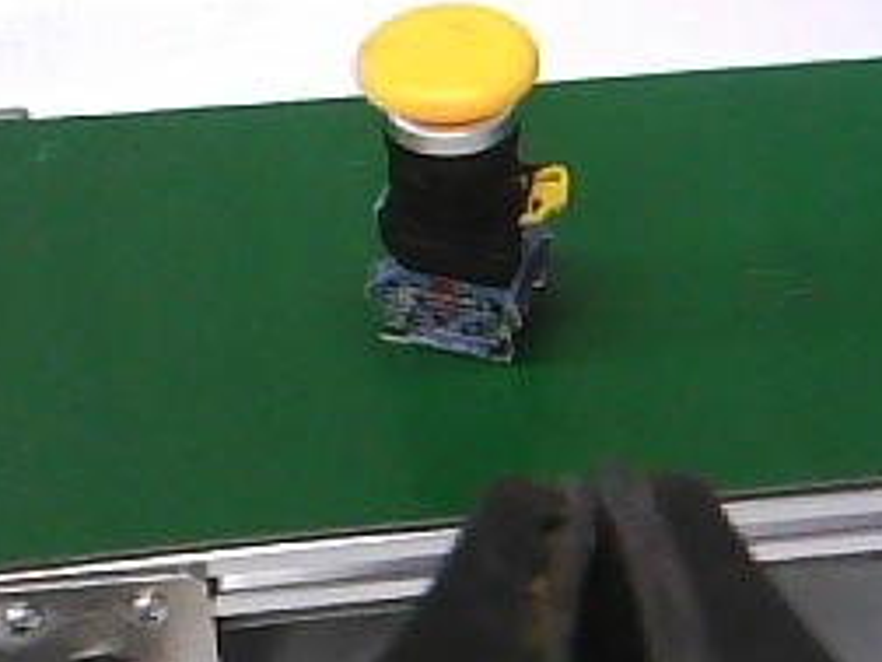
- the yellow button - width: 36 mm
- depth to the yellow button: 349 mm
